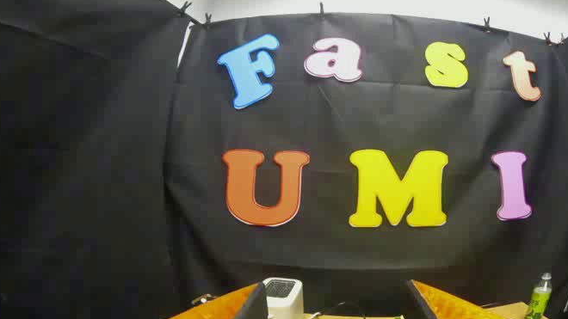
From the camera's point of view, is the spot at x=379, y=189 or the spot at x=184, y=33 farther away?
The spot at x=184, y=33.

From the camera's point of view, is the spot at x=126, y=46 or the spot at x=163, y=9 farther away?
The spot at x=163, y=9.

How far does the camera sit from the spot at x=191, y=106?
1091 millimeters.

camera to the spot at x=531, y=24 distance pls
937 millimeters.

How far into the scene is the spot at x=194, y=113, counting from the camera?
1079 millimeters.

